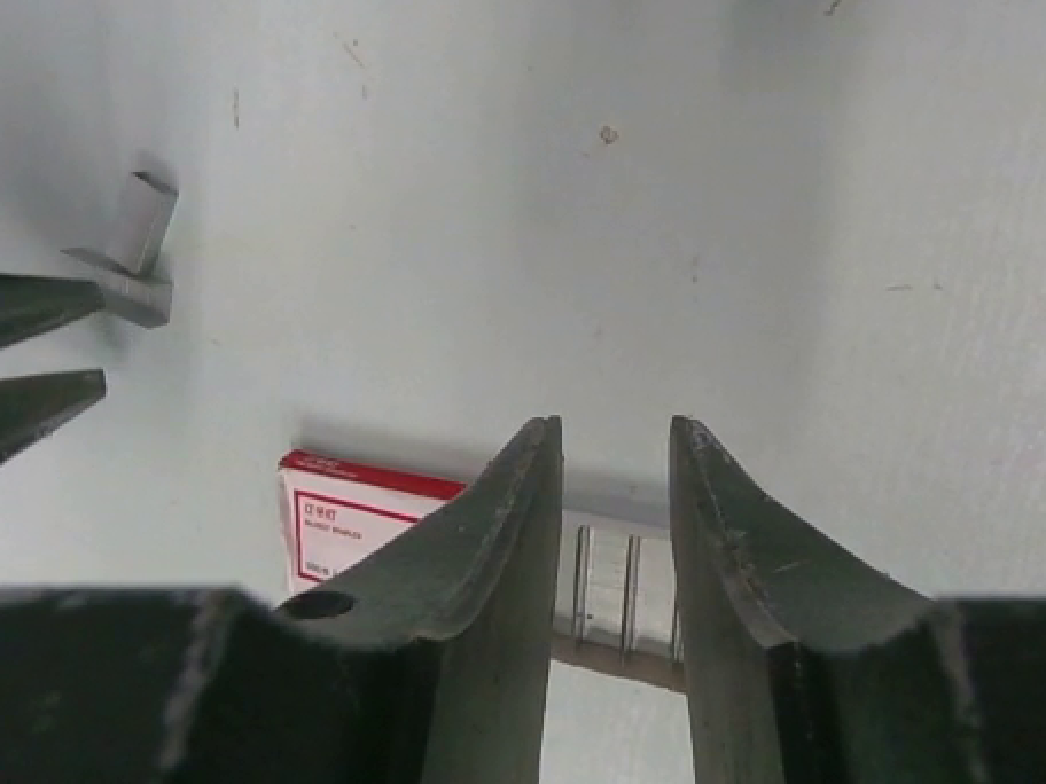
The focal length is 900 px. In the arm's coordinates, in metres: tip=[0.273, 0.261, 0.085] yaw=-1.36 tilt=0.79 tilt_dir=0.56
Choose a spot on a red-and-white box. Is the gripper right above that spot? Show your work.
Red-and-white box: pixel (342, 507)
Going straight down, the gripper lands at: (712, 365)
Offset right in the image ≈ -0.099 m
Offset up in the image ≈ -0.043 m
Image right, in the arm's axes = (cos(yaw), sin(yaw)) = (cos(-1.36), sin(-1.36)) = (0.209, -0.978)
Image up, in the arm's axes = (-sin(yaw), cos(yaw)) = (0.978, 0.209)
Move = offset right * image right + offset up * image up = -0.099 * (0.209, -0.978) + (-0.043) * (0.978, 0.209) = (-0.063, 0.088) m
Target = tip + move = (0.273, 0.261) + (-0.063, 0.088) = (0.210, 0.349) m
Length of the move = sqrt((-0.063)^2 + 0.088^2) = 0.108 m
Lined up (within 0.02 m)? 0.108 >= 0.02, so no
